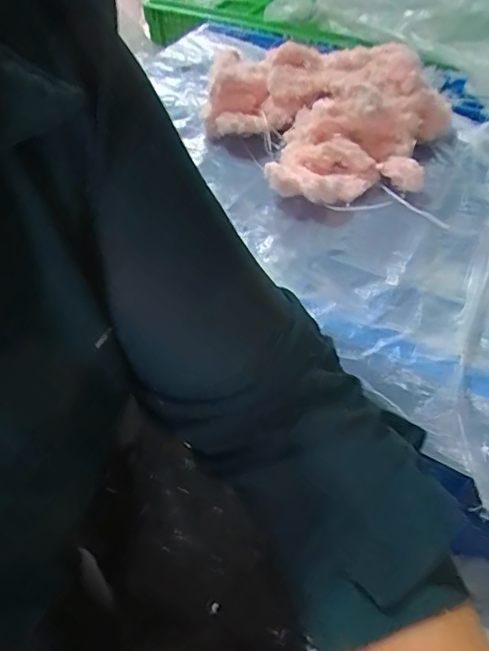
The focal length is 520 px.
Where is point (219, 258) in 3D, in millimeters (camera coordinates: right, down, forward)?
(-12, -33, 255)

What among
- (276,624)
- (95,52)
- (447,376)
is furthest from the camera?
(447,376)

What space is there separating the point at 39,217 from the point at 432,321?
50.4 cm

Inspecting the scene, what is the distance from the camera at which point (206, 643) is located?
397mm

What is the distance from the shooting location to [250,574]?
0.414 m

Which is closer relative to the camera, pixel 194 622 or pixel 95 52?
pixel 95 52

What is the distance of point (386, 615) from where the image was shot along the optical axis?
22.3 cm

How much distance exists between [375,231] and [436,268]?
94 millimetres

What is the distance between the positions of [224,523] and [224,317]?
0.242 m

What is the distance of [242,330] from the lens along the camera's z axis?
0.266 meters

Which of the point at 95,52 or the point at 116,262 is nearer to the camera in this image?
the point at 95,52

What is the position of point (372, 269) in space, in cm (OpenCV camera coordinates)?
(15.7, -6.9, 63.8)

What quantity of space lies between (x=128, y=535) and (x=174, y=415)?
0.606ft

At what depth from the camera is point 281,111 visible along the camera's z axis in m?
0.800

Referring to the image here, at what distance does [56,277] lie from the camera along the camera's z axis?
0.652 ft

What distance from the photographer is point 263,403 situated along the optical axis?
0.892 feet

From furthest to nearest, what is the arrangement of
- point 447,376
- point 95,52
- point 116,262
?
point 447,376
point 116,262
point 95,52

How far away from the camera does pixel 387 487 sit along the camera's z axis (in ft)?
0.823

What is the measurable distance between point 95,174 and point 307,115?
1.980 ft

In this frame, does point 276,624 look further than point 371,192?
No

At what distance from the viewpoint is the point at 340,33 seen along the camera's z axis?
2.991ft

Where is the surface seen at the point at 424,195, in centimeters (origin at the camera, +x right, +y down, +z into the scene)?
(26.0, -18.7, 74.7)

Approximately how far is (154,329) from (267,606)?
0.902ft
